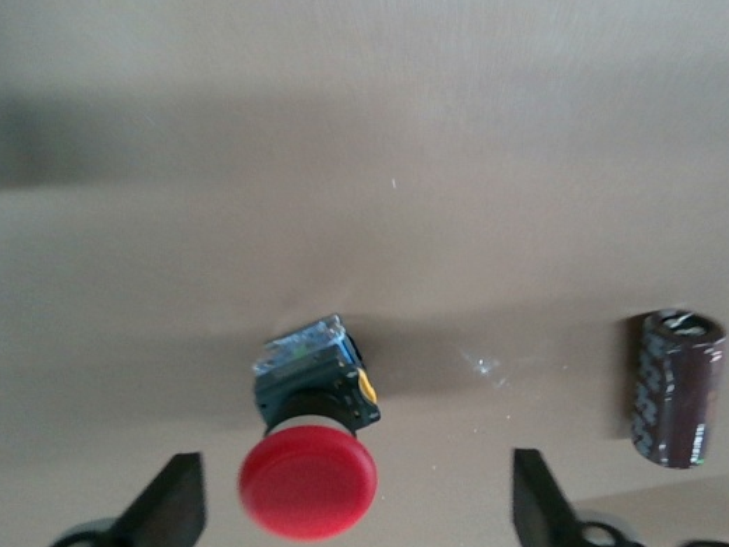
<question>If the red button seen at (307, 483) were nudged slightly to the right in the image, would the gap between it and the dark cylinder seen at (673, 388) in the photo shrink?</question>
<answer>yes</answer>
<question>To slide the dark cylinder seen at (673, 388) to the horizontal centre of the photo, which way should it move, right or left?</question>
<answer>left</answer>
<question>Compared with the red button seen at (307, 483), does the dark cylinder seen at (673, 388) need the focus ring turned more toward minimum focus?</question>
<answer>no</answer>
